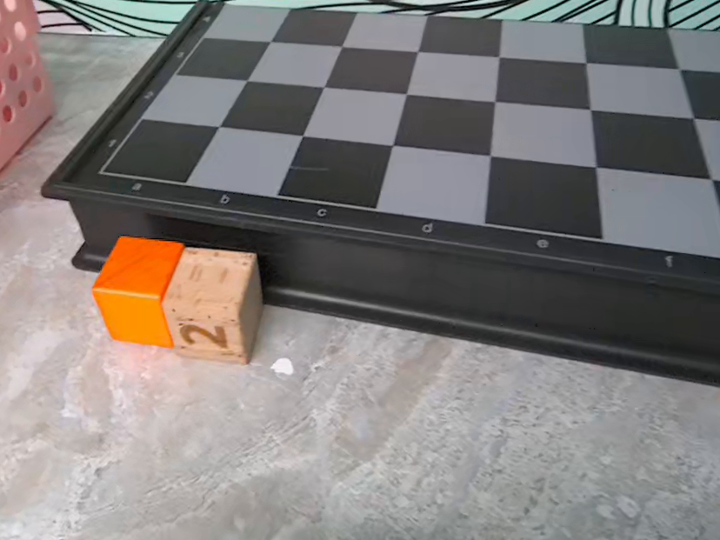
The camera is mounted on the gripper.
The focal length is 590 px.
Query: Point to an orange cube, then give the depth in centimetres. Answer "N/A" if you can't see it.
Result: (140, 290), 21 centimetres
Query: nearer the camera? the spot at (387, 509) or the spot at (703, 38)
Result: The closer one is the spot at (387, 509).
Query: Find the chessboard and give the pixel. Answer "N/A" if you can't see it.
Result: (586, 136)
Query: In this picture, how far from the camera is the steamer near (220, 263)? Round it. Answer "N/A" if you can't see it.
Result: N/A
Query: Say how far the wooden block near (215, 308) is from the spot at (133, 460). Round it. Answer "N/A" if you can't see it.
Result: roughly 6 centimetres
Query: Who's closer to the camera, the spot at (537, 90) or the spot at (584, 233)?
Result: The spot at (584, 233) is closer.
